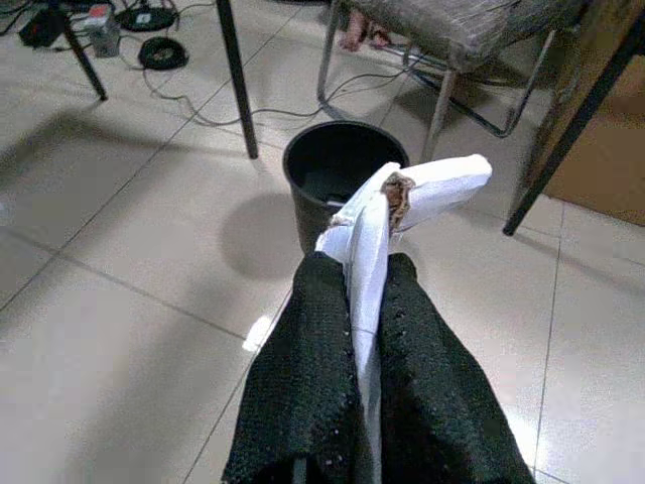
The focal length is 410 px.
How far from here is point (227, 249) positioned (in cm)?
95.8

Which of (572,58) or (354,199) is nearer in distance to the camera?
(354,199)

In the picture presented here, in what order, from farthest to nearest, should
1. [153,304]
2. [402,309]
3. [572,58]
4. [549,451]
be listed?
[572,58], [153,304], [549,451], [402,309]

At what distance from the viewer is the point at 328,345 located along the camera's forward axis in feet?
0.199

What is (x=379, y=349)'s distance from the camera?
6.8cm

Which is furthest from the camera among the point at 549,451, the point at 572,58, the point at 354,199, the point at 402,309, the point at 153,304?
the point at 572,58

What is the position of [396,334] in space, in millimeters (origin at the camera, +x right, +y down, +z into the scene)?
(12, 15, 65)

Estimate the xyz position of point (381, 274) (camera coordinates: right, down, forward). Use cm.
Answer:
(1.1, 0.6, 7.4)

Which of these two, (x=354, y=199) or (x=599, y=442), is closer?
(x=354, y=199)

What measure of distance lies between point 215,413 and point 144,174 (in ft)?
2.144

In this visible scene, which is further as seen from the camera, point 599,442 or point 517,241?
point 517,241

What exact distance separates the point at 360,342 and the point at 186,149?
1.173 m

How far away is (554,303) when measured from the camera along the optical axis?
88.4cm

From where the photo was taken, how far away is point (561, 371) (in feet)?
2.637

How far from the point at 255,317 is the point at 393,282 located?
2.697 ft

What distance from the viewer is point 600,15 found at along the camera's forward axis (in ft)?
3.120

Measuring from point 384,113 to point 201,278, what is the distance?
0.729m

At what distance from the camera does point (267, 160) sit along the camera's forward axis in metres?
1.119

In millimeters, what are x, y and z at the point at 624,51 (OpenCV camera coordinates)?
(458, -284, 623)

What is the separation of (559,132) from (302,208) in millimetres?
620

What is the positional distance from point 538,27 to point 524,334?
0.633 meters

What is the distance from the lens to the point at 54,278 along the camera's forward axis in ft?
3.003

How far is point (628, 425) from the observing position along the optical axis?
75.0 centimetres
